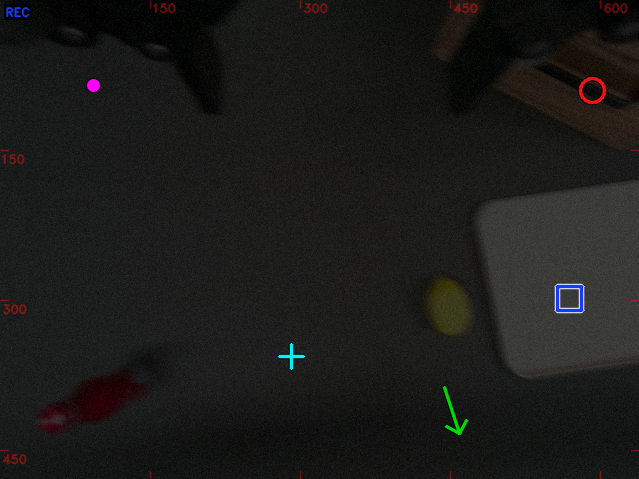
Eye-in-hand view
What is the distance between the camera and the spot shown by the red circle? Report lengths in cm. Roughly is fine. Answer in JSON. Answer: {"value_cm": 51}
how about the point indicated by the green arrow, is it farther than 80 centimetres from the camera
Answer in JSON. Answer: {"value": false}
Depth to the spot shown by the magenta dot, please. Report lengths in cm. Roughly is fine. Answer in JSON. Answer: {"value_cm": 66}
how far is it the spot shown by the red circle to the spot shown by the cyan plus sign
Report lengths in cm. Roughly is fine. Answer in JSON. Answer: {"value_cm": 56}
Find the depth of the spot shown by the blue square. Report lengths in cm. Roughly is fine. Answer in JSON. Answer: {"value_cm": 58}
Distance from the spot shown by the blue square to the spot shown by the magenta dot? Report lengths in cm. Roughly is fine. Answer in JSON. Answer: {"value_cm": 85}
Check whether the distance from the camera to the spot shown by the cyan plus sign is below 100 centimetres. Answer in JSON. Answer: {"value": true}
